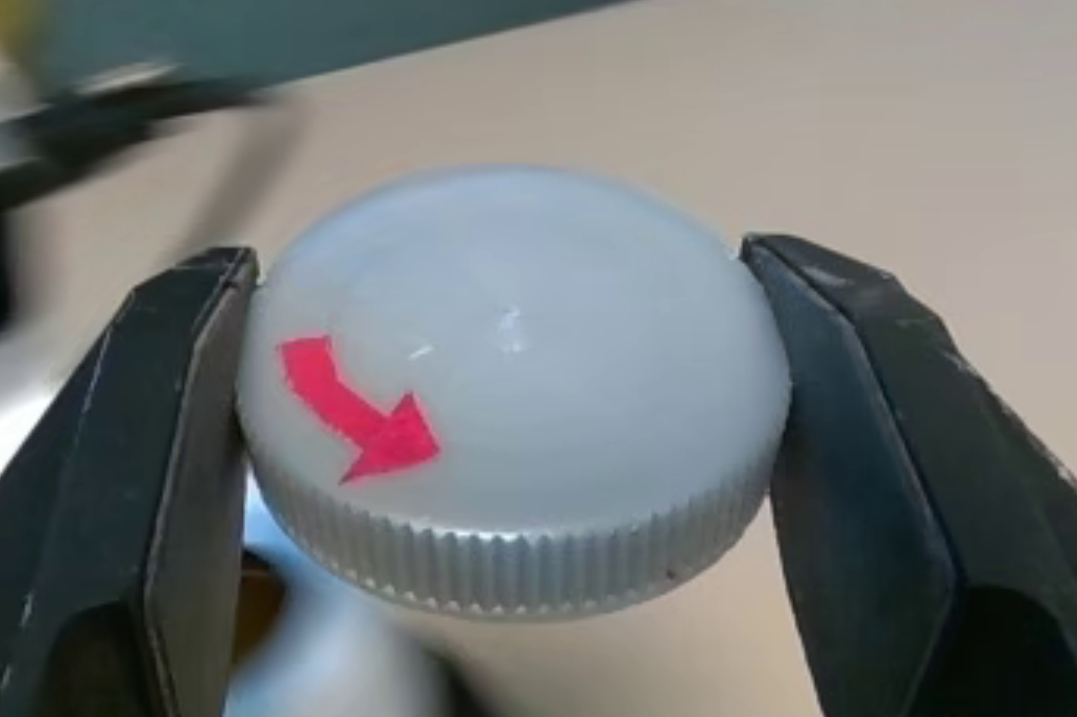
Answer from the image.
the small round cap measured width - 5 cm.
the red arrow depth (from camera) - 11 cm.
distance from camera to the small round cap - 11 cm.
